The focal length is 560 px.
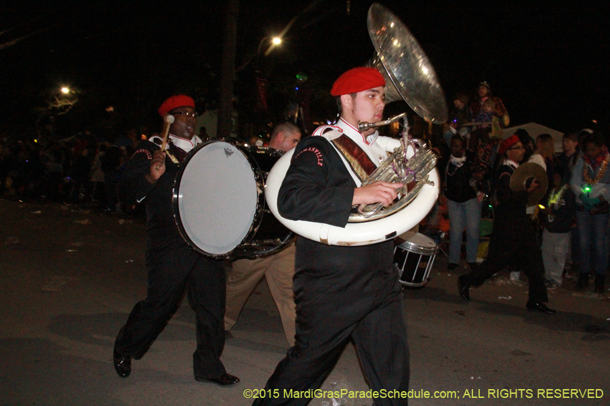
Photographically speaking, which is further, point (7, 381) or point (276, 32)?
point (276, 32)

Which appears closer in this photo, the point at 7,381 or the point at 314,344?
the point at 314,344

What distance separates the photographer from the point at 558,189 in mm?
7758

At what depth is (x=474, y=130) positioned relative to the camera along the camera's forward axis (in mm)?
9414

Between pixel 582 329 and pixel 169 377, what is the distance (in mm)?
4210

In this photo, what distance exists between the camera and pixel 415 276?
237 inches

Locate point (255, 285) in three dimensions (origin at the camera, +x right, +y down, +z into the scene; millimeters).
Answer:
(-452, 753, 5090)

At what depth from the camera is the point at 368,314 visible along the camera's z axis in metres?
2.83

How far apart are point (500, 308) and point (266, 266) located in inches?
122

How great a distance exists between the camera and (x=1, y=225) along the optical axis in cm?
1041

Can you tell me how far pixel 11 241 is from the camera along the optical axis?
351 inches

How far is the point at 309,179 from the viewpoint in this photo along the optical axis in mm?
2662

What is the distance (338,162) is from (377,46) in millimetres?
1241

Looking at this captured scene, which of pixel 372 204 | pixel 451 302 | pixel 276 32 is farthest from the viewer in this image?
pixel 276 32

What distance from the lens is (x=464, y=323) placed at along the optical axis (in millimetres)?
5828

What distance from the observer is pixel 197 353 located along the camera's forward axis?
12.8ft

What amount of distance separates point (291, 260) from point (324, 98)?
1615 cm

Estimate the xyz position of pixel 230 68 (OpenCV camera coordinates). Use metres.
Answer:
(-1.55, -2.83, 11.74)

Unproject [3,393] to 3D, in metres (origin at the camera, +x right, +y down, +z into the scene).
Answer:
(-1.97, 1.25, 3.66)

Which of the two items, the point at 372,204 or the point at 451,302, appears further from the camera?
the point at 451,302

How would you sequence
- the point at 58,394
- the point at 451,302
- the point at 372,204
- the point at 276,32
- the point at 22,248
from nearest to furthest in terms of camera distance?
the point at 372,204 → the point at 58,394 → the point at 451,302 → the point at 22,248 → the point at 276,32

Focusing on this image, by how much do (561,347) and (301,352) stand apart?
344 centimetres

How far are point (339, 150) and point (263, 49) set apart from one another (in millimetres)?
15080
